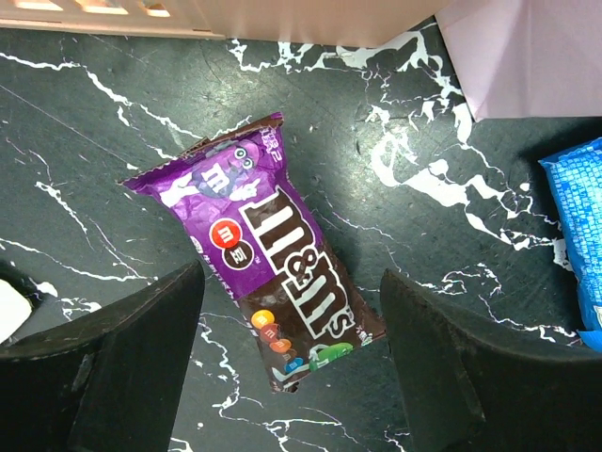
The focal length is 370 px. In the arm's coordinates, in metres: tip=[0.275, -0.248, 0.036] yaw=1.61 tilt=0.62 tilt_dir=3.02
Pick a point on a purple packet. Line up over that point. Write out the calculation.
Purple packet: pixel (229, 190)
Going straight down, the gripper lands at: (289, 275)
Gap right in the picture ≈ -0.022 m
Gap up in the picture ≈ 0.036 m
Picture right, in the arm's axes = (cos(yaw), sin(yaw)) = (cos(1.61), sin(1.61)) = (-0.039, 0.999)
Picture up, in the arm's axes = (-sin(yaw), cos(yaw)) = (-0.999, -0.039)
Move = gap right · picture right + gap up · picture up = -0.022 · (-0.039, 0.999) + 0.036 · (-0.999, -0.039) = (-0.035, -0.023) m
Goal = tip + move = (0.275, -0.248) + (-0.035, -0.023) = (0.240, -0.271) m
Distance to move = √((-0.035)² + (-0.023)²) = 0.042 m
Lined up already (within 0.02 m)? 0.042 ≥ 0.02, so no
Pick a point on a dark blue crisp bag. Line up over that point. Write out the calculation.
Dark blue crisp bag: pixel (574, 169)
Going straight down, the gripper lands at: (289, 275)
Gap right in the picture ≈ 0.121 m
Gap up in the picture ≈ 0.041 m
Picture right, in the arm's axes = (cos(yaw), sin(yaw)) = (cos(1.61), sin(1.61)) = (-0.039, 0.999)
Picture up, in the arm's axes = (-sin(yaw), cos(yaw)) = (-0.999, -0.039)
Move = gap right · picture right + gap up · picture up = 0.121 · (-0.039, 0.999) + 0.041 · (-0.999, -0.039) = (-0.046, 0.119) m
Goal = tip + move = (0.275, -0.248) + (-0.046, 0.119) = (0.229, -0.129) m
Distance to move = √((-0.046)² + 0.119²) = 0.128 m
Lined up already (within 0.02 m)? 0.128 ≥ 0.02, so no
